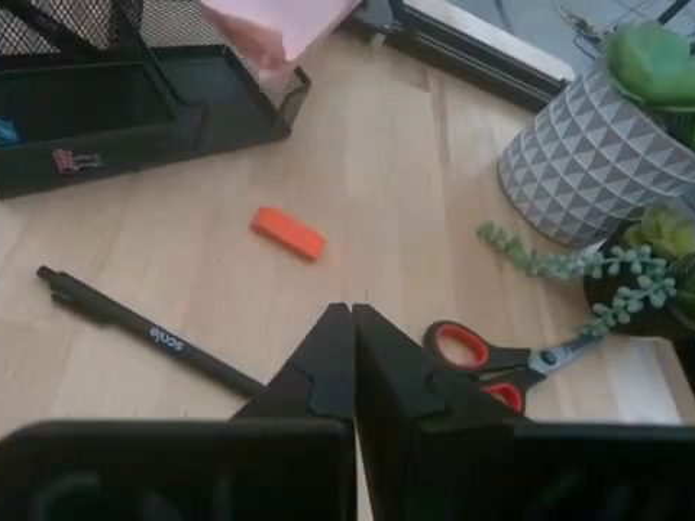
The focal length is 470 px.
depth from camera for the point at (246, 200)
about 31.6 cm
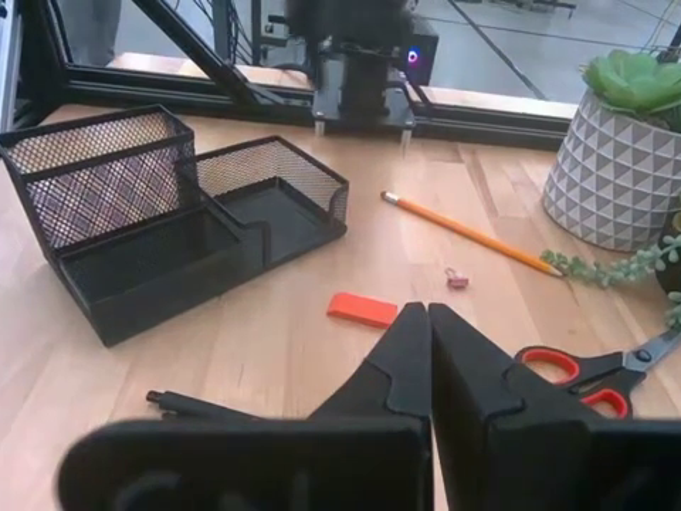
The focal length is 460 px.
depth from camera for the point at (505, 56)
about 342.8 cm
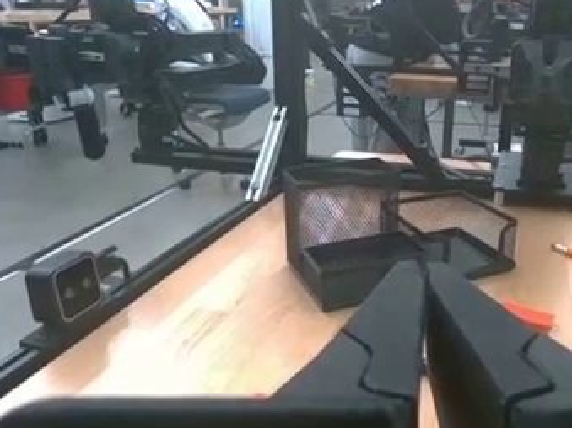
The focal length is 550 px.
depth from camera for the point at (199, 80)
about 88.5 cm
